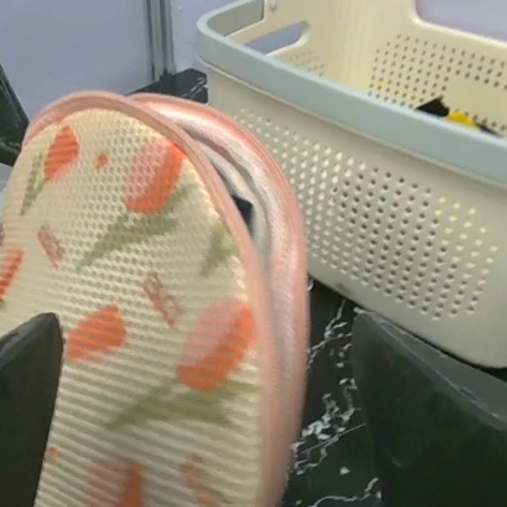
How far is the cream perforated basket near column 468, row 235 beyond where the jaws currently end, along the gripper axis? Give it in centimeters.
17.4 centimeters
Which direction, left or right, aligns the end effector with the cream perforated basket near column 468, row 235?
right
